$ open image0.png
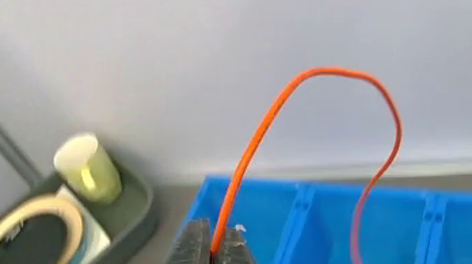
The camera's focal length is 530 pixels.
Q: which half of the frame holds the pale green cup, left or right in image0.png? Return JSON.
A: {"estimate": "left"}
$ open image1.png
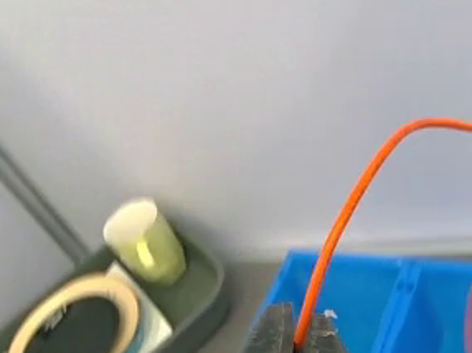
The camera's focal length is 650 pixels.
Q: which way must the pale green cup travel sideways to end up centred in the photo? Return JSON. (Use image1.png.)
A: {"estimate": "right"}
